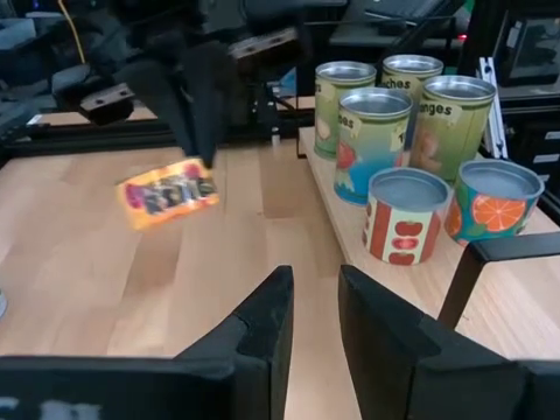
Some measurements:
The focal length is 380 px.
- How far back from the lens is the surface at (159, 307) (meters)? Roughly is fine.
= 0.34
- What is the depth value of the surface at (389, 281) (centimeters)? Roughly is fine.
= 30
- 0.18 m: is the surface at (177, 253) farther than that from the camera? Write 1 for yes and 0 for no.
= 1
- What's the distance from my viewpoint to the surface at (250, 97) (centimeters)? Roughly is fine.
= 59
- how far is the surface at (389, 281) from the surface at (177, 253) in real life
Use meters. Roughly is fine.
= 0.22
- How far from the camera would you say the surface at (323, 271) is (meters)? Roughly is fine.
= 0.37
